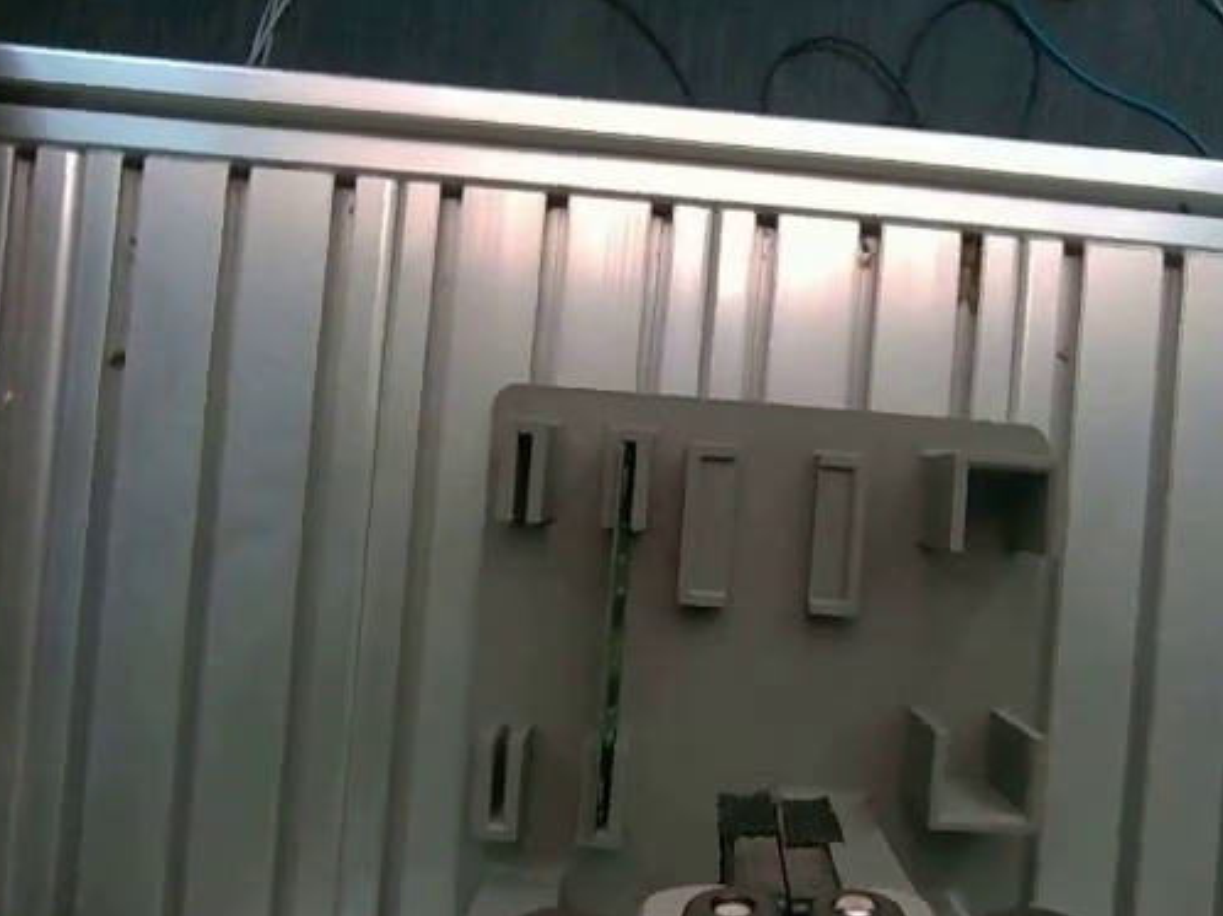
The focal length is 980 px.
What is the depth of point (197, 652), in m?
0.359
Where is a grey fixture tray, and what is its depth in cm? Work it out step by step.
Location: (831, 634)
Edge pixels: (474, 655), (1043, 680)
Span in the image = sqrt((1043 - 474)^2 + (680 - 655)^2) = 570 px
Physical span: about 21.2 cm
Distance = focal length * physical span / span in the image = 980 * 21.2 / 570 = 36.4 cm
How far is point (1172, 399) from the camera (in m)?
0.377
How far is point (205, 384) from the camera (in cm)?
36.2
